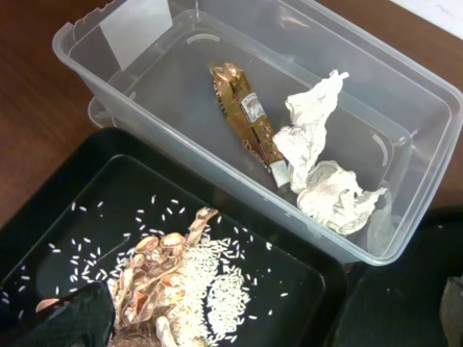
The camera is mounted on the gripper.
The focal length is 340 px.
How far would the fingers have to move in a straight line to touch the black tray at (116, 173)? Answer: 29.1 centimeters.
